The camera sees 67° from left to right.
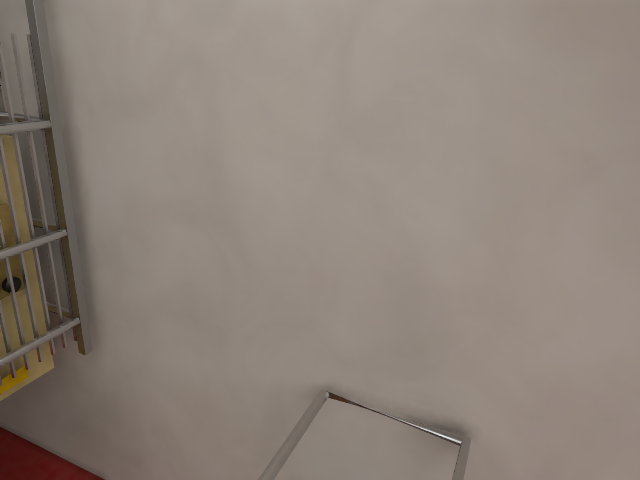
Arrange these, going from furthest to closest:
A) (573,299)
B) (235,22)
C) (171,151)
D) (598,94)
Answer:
(171,151), (235,22), (573,299), (598,94)

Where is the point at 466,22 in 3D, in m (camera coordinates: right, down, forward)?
(0.324, -0.481, 1.068)

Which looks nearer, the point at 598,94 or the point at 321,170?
the point at 598,94

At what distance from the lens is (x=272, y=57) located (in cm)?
128.2

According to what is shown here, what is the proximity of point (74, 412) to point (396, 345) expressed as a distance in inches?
66.01

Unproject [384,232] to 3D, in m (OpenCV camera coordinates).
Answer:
(0.175, -0.020, 1.311)

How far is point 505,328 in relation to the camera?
4.126 ft

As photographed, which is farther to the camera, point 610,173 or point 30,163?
point 30,163

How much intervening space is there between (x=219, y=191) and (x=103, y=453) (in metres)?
1.547

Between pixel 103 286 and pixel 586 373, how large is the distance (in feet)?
5.418

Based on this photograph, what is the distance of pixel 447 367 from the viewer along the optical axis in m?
1.365

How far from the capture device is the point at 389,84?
46.44 inches

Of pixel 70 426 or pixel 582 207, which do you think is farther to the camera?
pixel 70 426

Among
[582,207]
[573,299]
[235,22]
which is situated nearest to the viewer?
[582,207]

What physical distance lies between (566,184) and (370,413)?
899 mm

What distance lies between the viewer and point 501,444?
1373mm

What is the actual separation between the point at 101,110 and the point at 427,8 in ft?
3.560

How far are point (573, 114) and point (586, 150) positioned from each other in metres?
0.084

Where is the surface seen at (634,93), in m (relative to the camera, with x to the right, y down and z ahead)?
(0.641, -0.299, 0.985)

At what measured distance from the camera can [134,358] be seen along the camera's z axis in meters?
1.934

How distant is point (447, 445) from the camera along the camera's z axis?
1450mm

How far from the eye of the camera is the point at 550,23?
3.297ft

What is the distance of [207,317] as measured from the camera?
66.60 inches
